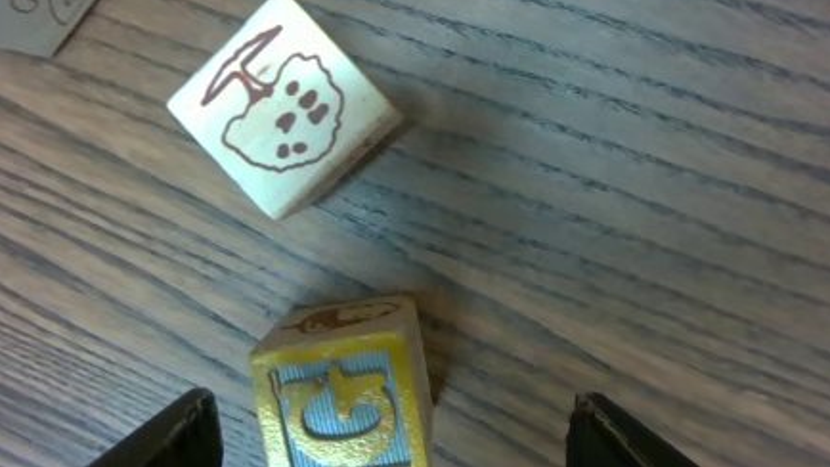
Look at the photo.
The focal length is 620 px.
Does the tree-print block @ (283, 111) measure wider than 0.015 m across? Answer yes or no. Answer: yes
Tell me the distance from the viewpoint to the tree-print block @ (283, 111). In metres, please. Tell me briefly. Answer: The z-distance from the camera to the tree-print block @ (283, 111) is 0.110 m.
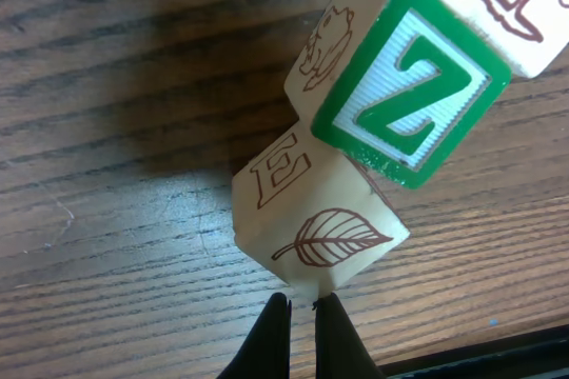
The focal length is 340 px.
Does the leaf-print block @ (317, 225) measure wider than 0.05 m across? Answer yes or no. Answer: no
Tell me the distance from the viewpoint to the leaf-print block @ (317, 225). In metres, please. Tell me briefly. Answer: The z-distance from the camera to the leaf-print block @ (317, 225) is 0.074 m.
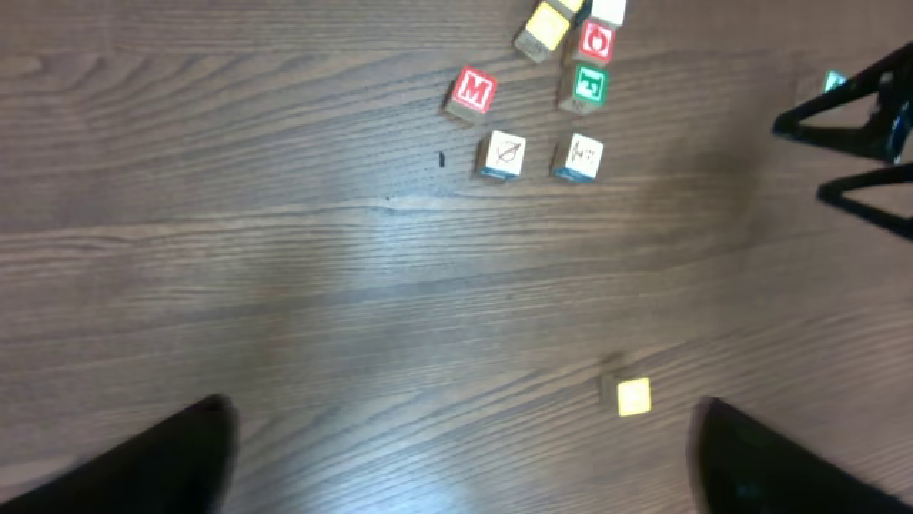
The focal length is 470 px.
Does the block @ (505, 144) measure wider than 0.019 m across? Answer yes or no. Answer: yes
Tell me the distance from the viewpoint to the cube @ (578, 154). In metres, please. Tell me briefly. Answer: The z-distance from the camera to the cube @ (578, 154) is 0.391 m.
